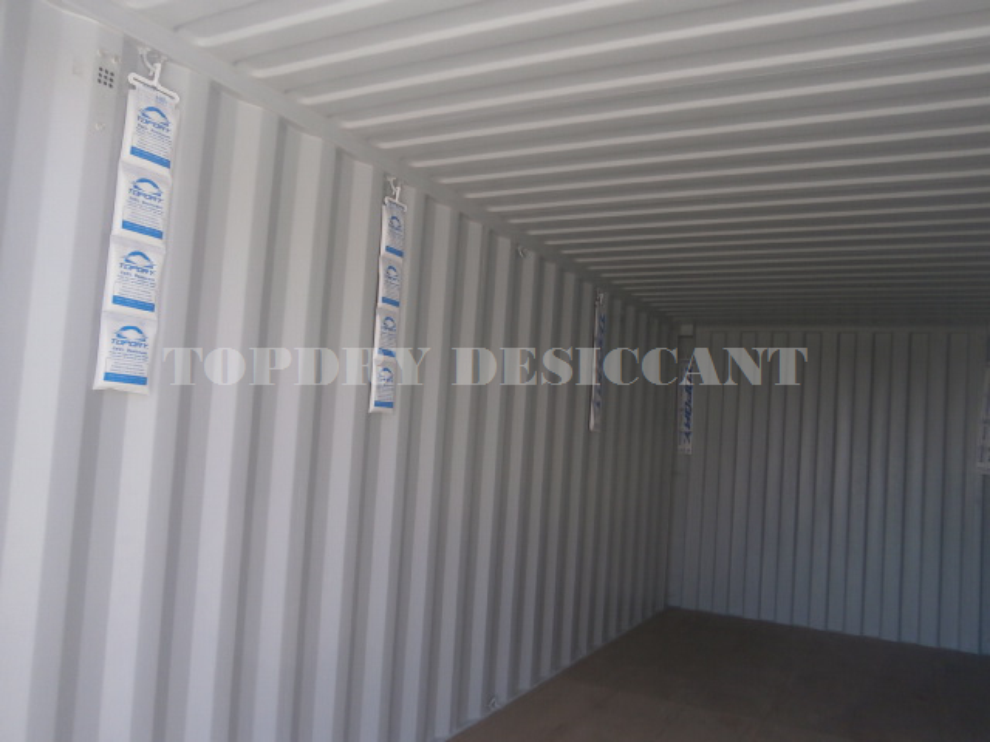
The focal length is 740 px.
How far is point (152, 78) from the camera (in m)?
2.018
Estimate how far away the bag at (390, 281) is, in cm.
295.1
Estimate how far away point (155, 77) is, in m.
2.018
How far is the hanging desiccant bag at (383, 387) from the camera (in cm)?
292.8
